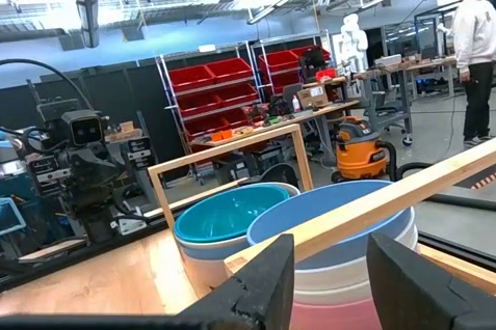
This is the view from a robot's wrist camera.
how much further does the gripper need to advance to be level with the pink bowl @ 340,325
0.108 meters

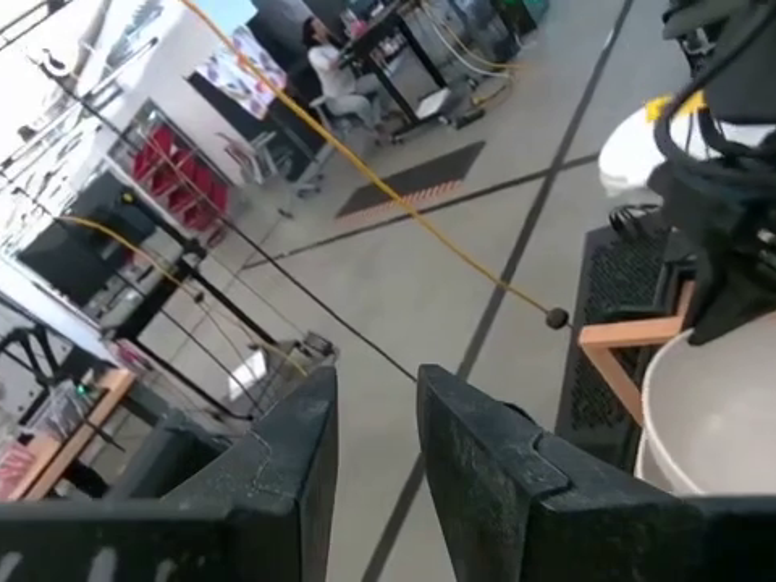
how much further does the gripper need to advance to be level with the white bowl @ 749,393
0.244 meters

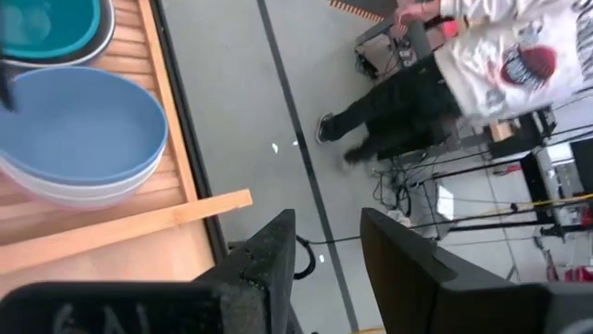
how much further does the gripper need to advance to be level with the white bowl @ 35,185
0.149 meters

